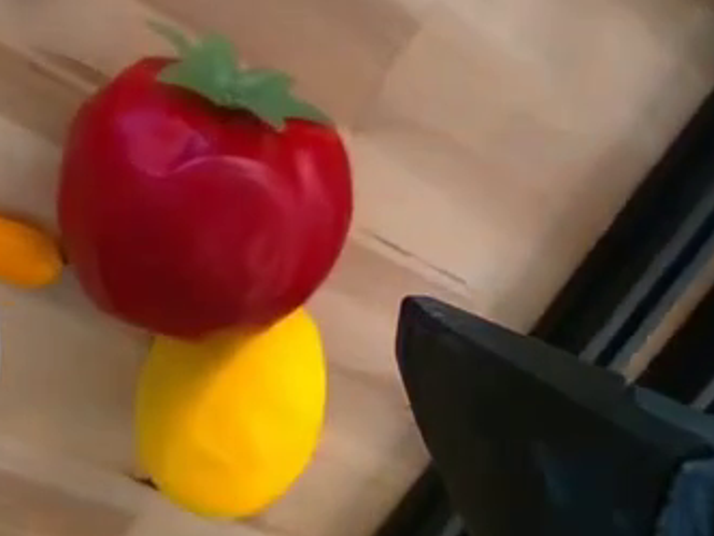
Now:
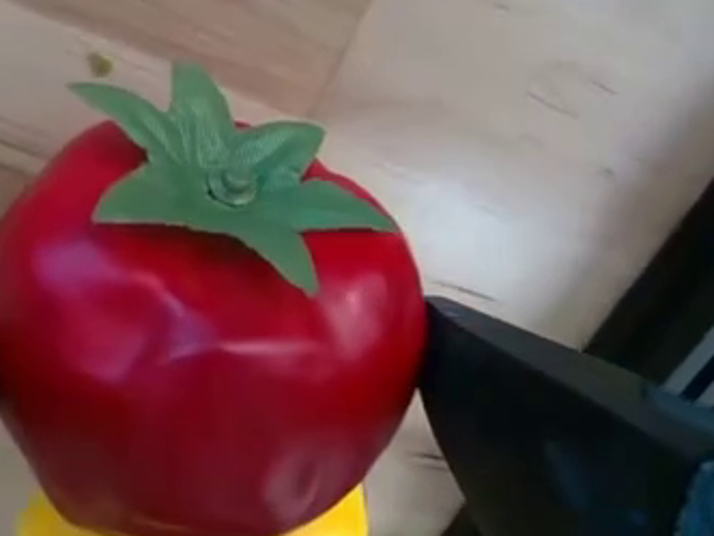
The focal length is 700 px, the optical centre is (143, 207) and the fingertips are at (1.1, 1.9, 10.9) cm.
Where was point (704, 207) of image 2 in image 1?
[612, 232]
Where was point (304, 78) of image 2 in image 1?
[352, 100]
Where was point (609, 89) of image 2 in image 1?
[552, 135]
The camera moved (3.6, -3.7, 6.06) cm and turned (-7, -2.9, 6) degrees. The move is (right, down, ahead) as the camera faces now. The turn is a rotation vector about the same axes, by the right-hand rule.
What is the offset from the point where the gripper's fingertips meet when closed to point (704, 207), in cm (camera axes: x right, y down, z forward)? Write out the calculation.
Match in image 1: (612, 232)
Lens distortion: small
Without the rotation = (612, 232) rotated by (7, 2.9, -6) degrees = (664, 92)
Disparity in y = 92 − 207 = -115 px
Pixels from centre = 92 − 207 = -115 px
Depth = (focal length × move down − pixels from centre × move ahead) / disparity = (700 × (-3.7) − (-115) × 6.06) / (-115) = (-2590 − (-696.9)) / (-115) = -1893.1 / (-115) = 16.5 cm
Right of the camera ≈ 13.4 cm
Down from the camera ≈ 0.0 cm
From the fingertips = (right, down, depth) − fingertips = (13.4, 0.0, 16.5) − (1.1, 1.9, 10.9) = (12.3, -1.9, 5.6) cm
Is that point where the fingertips would close? no
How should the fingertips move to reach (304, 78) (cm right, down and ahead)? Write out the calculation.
Match in image 1: (352, 100)
Lens distortion: small
Without the rotation = (352, 100) rotated by (7, 2.9, -6) degrees = (380, -17)
Disparity in y = -17 − 78 = -95 px
Pixels from centre = -17 − 207 = -224 px
Depth = (focal length × move down − pixels from centre × move ahead) / disparity = (700 × (-3.7) − (-224) × 6.06) / (-95) = (-2590 − (-1357.44)) / (-95) = -1232.56 / (-95) = 13.0 cm
Right of the camera = (x − centre x) × depth / focal length = (304 − 143) × 13.0 / 700 = 3.0 cm
Down from the camera = (y − centre y) × depth / focal length = (78 − 207) × 13.0 / 700 = -2.4 cm
From the fingertips = (right, down, depth) − fingertips = (3.0, -2.4, 13.0) − (1.1, 1.9, 10.9) = (1.9, -4.3, 2.1) cm
Is that point where the fingertips would close? no
